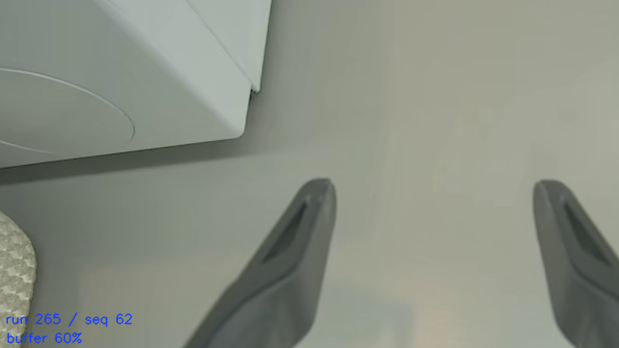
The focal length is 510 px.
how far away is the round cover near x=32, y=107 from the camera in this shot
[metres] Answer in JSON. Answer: {"value_m": 0.368}
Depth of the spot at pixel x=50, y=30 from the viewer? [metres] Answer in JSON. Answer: {"value_m": 0.298}
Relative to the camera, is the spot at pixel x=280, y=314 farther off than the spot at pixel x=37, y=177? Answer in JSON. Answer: {"value": false}
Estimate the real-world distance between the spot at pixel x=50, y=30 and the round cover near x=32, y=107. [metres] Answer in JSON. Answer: {"value_m": 0.089}
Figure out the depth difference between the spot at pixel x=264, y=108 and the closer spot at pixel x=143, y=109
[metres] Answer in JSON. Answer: {"value_m": 0.091}
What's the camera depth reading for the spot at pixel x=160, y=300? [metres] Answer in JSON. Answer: {"value_m": 0.399}
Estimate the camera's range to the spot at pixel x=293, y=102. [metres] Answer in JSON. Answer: {"value_m": 0.450}
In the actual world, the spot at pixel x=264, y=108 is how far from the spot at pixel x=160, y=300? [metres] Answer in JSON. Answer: {"value_m": 0.177}
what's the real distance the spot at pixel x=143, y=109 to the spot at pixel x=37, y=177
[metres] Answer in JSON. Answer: {"value_m": 0.188}
